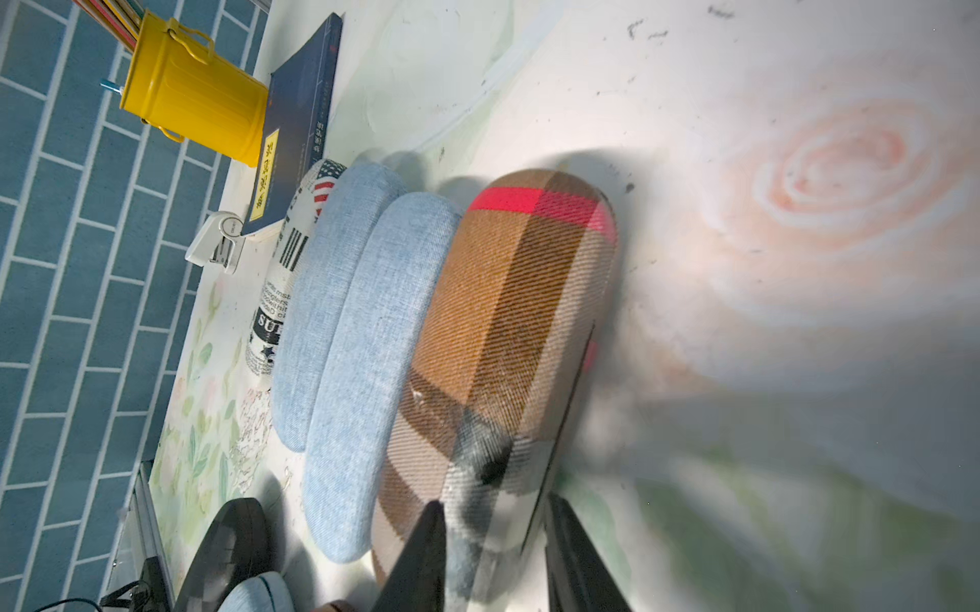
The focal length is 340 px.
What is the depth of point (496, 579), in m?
0.102
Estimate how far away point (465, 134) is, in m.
0.192
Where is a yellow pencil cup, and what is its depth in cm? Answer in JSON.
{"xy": [192, 94], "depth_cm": 35.2}
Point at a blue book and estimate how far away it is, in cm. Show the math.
Location: (301, 83)
Endpoints: (276, 227), (311, 36)
Apparent size = sqrt((311 - 276)**2 + (227 - 36)**2) = 194 px
Physical size ~ 18.7 cm
Depth = focal length * physical size / apparent size = 340 * 18.7 / 194 = 32.8 cm
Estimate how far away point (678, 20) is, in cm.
12.8
